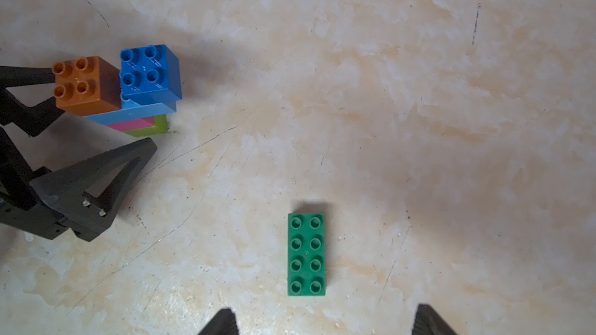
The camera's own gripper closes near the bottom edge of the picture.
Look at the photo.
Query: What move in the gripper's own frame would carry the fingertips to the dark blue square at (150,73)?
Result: 12.1 cm left, 6.5 cm up, 13.4 cm forward
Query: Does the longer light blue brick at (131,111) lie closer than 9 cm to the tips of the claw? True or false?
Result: false
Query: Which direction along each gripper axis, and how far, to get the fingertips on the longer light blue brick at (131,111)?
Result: 14.8 cm left, 3.8 cm up, 14.2 cm forward
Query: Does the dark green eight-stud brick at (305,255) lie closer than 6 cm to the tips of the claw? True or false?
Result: false
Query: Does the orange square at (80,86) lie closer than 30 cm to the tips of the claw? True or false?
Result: true
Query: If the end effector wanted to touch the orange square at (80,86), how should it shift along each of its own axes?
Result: 17.0 cm left, 5.8 cm up, 13.0 cm forward
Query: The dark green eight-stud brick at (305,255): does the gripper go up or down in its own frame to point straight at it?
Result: down
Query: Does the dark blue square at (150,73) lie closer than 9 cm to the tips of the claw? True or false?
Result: false
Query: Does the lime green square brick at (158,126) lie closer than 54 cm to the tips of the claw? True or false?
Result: true
